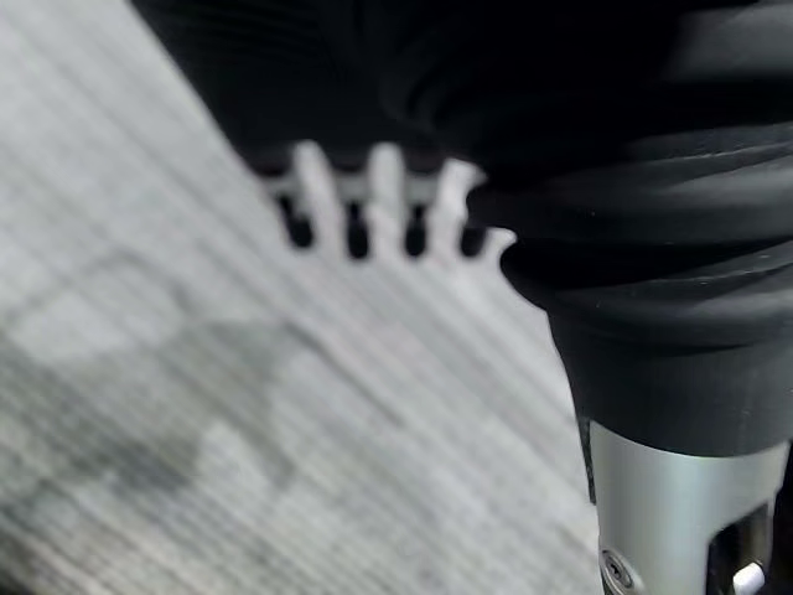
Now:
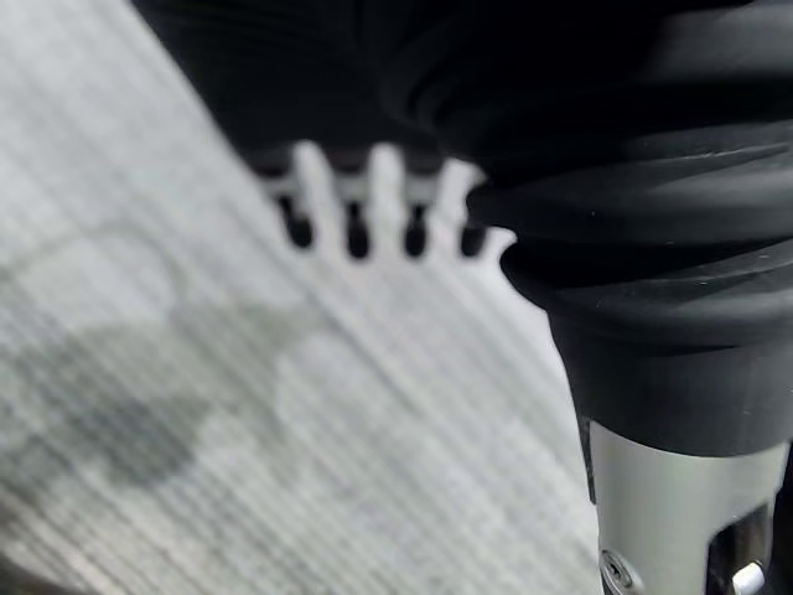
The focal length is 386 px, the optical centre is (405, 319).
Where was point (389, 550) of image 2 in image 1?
[380, 551]
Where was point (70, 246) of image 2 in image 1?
[57, 301]
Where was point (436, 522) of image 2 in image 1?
[423, 520]
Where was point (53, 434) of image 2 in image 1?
[60, 476]
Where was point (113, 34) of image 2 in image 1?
[78, 89]
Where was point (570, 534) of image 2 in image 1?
[551, 518]
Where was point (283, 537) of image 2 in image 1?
[280, 548]
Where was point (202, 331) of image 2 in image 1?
[189, 367]
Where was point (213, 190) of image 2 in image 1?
[188, 231]
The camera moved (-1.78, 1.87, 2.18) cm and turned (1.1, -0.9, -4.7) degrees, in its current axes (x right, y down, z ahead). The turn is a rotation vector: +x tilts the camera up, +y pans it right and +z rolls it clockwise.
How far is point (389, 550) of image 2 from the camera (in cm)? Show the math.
In image 1: (380, 551)
Lens distortion: small
Without the rotation = (380, 551) rotated by (-1.1, 0.9, 4.7) degrees = (366, 558)
Shift in x = 366 − 389 = -23 px
Pixels from centre = 366 − 405 = -39 px
Depth = (focal length × move right − pixels from centre × move ahead) / shift = (386 × (-1.78) − (-39) × 2.18) / (-23) = (-687.08 − (-85.02)) / (-23) = -602.06 / (-23) = 26.2 cm
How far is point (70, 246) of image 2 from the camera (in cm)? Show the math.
In image 1: (57, 301)
Lens distortion: small
Without the rotation = (57, 301) rotated by (-1.1, 0.9, 4.7) degrees = (71, 281)
Shift in y = 281 − 246 = 35 px
Pixels from centre = 281 − 319 = -38 px
Depth = (focal length × move down − pixels from centre × move ahead) / shift = (386 × 1.87 − (-38) × 2.18) / 35 = (721.82 − (-82.84)) / 35 = 804.66 / 35 = 23.0 cm
